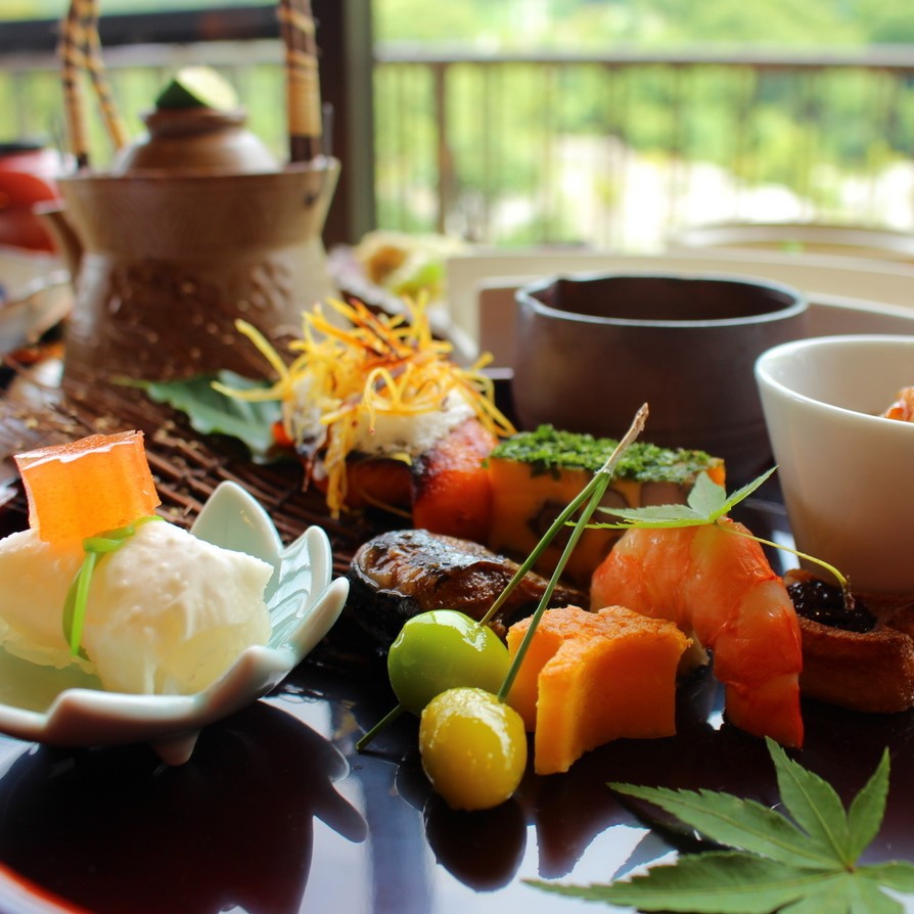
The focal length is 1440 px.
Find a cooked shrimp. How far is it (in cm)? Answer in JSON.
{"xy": [718, 614], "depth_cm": 26.1}
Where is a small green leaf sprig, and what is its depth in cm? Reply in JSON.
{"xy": [709, 513], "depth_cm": 26.6}
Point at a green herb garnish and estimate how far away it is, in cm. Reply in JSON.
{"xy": [580, 526], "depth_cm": 25.9}
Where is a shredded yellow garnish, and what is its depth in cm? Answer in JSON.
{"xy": [365, 379], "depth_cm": 37.1}
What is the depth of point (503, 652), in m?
0.264
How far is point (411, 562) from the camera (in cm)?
28.2
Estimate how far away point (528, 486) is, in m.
0.317
